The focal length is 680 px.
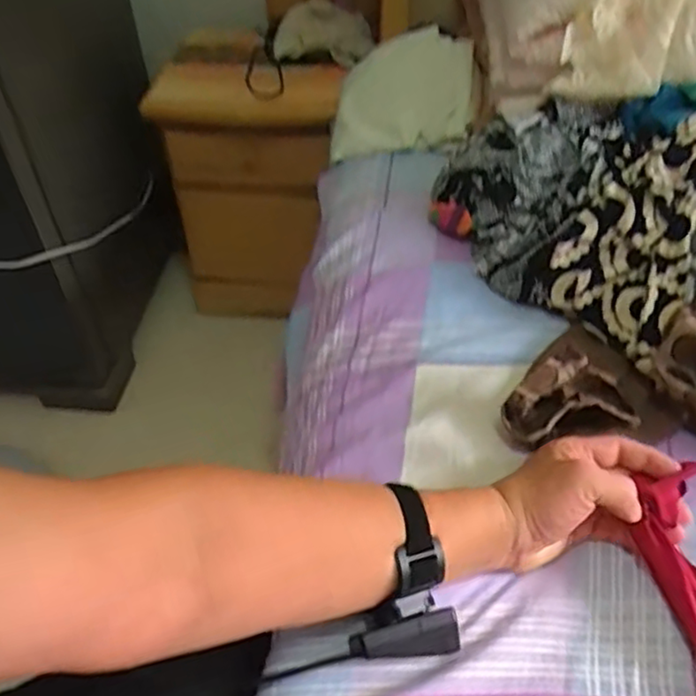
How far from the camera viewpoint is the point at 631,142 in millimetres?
686

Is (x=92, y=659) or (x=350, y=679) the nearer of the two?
(x=92, y=659)

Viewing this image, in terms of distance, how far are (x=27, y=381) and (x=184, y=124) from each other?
0.517 m

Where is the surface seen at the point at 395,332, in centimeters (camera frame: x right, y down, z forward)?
(4.7, -1.5, 66.7)

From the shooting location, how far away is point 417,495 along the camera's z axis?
46.3 cm

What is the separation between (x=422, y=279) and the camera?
0.720m

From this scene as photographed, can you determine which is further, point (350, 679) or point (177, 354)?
point (177, 354)

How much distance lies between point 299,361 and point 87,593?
1.372 ft

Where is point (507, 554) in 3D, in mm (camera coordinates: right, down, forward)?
(114, 148, 485)

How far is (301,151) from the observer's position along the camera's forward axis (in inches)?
45.53

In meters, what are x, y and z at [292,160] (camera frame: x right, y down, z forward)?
(-0.095, -0.324, 1.169)

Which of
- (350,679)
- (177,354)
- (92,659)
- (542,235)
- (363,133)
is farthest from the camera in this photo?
(177,354)

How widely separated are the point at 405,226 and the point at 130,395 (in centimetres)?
89.6

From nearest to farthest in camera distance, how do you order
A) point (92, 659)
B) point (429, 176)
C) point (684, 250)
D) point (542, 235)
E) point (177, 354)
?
1. point (92, 659)
2. point (684, 250)
3. point (542, 235)
4. point (429, 176)
5. point (177, 354)

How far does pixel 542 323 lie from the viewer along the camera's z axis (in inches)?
26.05

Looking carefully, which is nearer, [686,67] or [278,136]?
[686,67]

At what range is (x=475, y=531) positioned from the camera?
471 millimetres

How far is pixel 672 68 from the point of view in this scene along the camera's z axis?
72.3cm

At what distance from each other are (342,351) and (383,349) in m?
0.042

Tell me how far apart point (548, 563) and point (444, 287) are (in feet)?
0.990

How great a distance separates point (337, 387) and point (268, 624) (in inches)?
11.01

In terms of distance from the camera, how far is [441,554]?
1.480 feet

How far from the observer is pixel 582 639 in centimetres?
46.4
